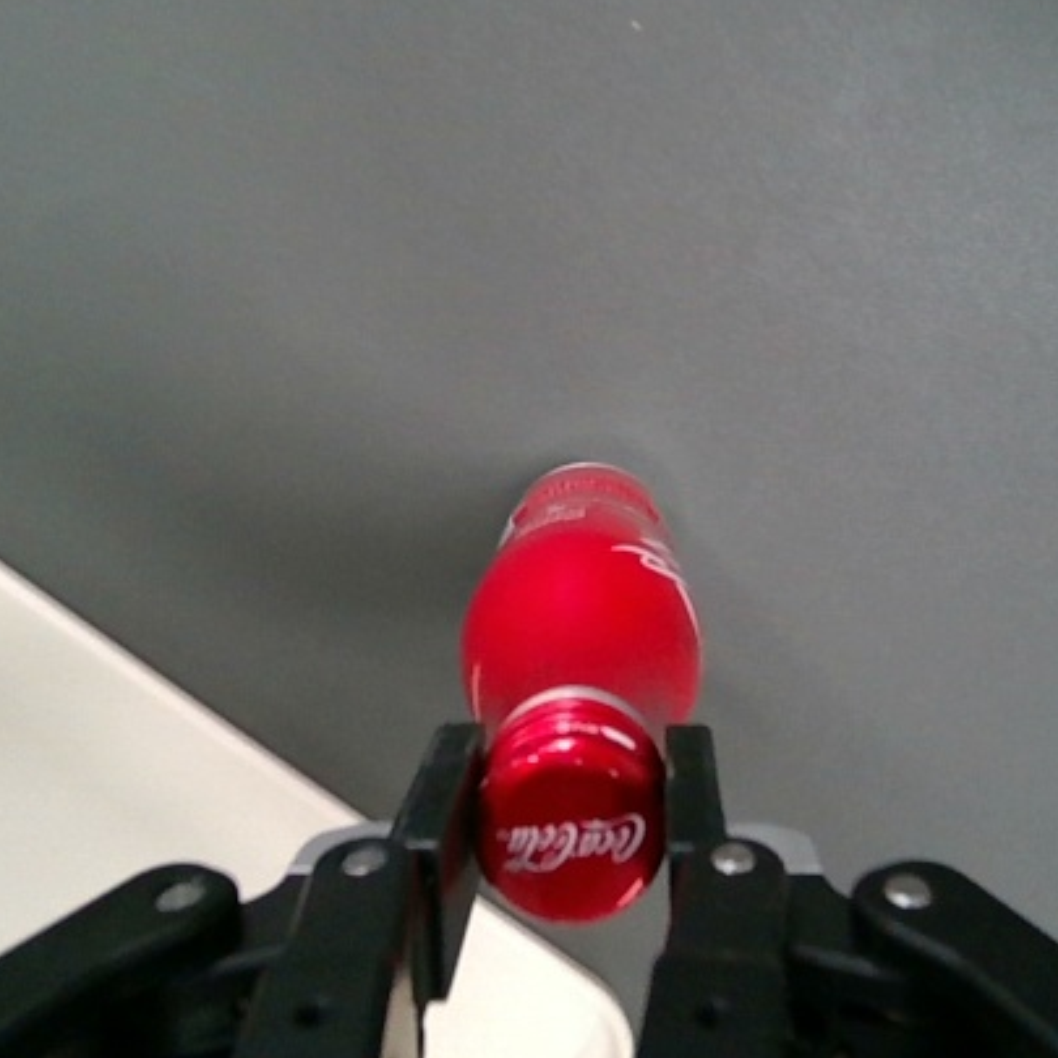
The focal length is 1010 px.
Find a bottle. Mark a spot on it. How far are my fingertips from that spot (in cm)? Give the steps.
Where the fingertips would meet: at (560, 781), depth ~ 15.5 cm
Bottle: at (578, 641), depth ~ 17.0 cm
Forward = object depth - fingertip depth = 17.0 - 15.5 = 1.5 cm
Right of the fingertips ~ 0.2 cm
Down from the fingertips ~ -1.9 cm
Straight-line distance = sqrt(forward**2 + right**2 + down**2) = sqrt(1.5**2 + 0.2**2 + (-1.9)**2) = 2.4 cm
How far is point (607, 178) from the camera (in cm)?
31.4
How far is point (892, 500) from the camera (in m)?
0.32
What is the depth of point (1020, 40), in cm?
30.9
